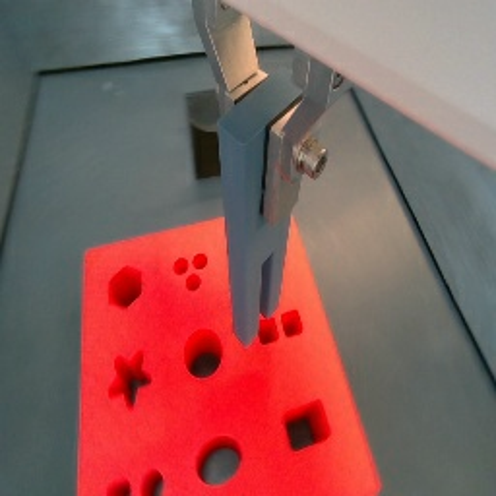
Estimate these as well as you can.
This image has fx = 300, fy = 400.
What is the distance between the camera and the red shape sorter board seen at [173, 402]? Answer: 25.9 centimetres or so.
